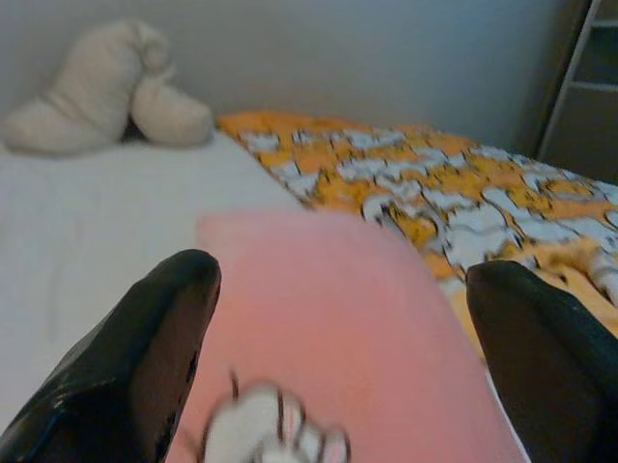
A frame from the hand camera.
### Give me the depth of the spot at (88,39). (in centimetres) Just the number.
95.6

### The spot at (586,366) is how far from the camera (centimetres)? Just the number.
6.3

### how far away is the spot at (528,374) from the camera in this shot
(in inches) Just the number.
3.0

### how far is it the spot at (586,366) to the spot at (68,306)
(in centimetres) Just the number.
50.5

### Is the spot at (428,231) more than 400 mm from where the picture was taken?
yes

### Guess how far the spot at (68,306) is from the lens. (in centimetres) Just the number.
44.7

